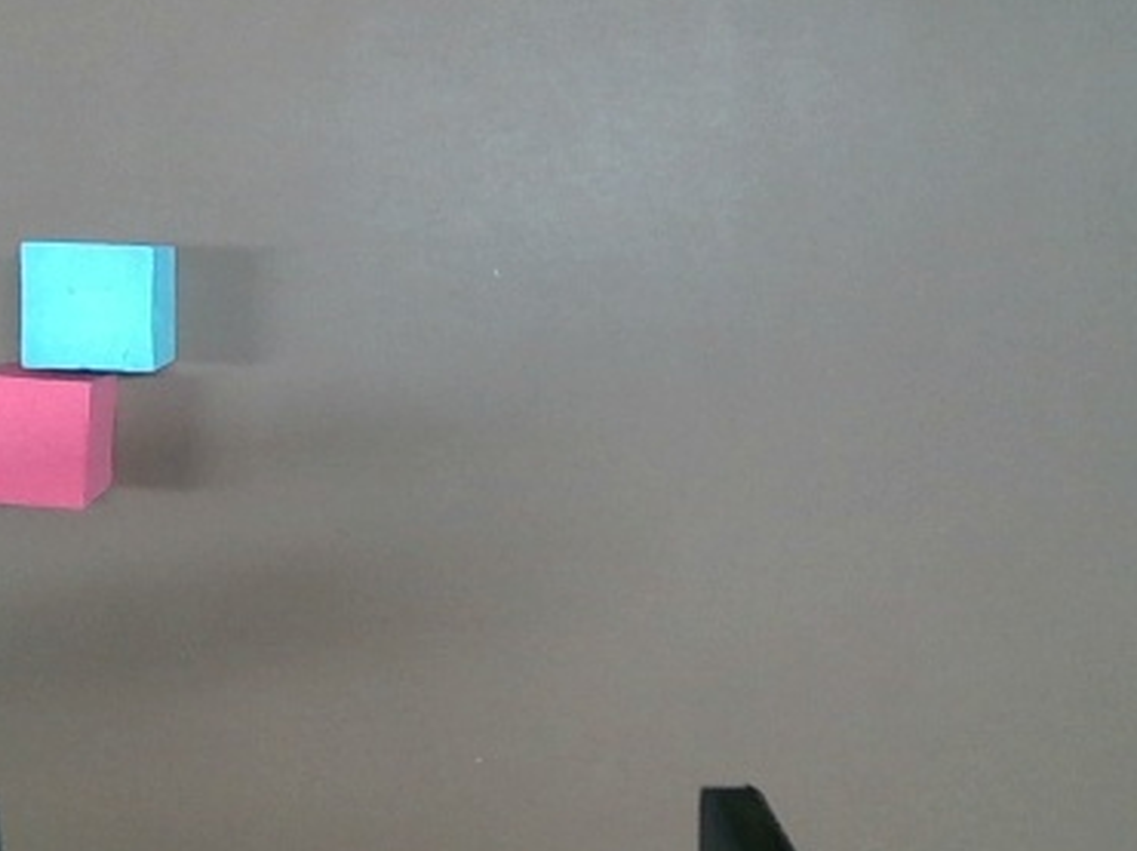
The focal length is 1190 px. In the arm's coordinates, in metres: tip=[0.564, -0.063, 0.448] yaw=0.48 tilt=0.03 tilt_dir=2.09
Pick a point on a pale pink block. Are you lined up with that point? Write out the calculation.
Pale pink block: pixel (38, 431)
Where the gripper would land: (403, 418)
Error right in the image ~ -0.169 m
Error up in the image ~ 0.003 m
Image right, in the arm's axes = (cos(yaw), sin(yaw)) = (cos(0.48), sin(0.48)) = (0.887, 0.462)
Image up, in the arm's axes = (-sin(yaw), cos(yaw)) = (-0.462, 0.887)
Move = error right * image right + error up * image up = -0.169 * (0.887, 0.462) + 0.003 * (-0.462, 0.887) = (-0.151, -0.075) m
Goal = tip + move = (0.564, -0.063) + (-0.151, -0.075) = (0.413, -0.138) m
Distance to move = sqrt((-0.151)**2 + (-0.075)**2) = 0.169 m
Lined up (within 0.02 m)? 0.169 >= 0.02, so no
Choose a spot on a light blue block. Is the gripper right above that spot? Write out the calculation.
Light blue block: pixel (99, 305)
Where the gripper would land: (403, 418)
Error right in the image ~ -0.138 m
Error up in the image ~ 0.060 m
Image right, in the arm's axes = (cos(yaw), sin(yaw)) = (cos(0.48), sin(0.48)) = (0.887, 0.462)
Image up, in the arm's axes = (-sin(yaw), cos(yaw)) = (-0.462, 0.887)
Move = error right * image right + error up * image up = -0.138 * (0.887, 0.462) + 0.060 * (-0.462, 0.887) = (-0.150, -0.011) m
Goal = tip + move = (0.564, -0.063) + (-0.150, -0.011) = (0.414, -0.074) m
Distance to move = sqrt((-0.150)**2 + (-0.011)**2) = 0.150 m
Lined up (within 0.02 m)? 0.150 >= 0.02, so no
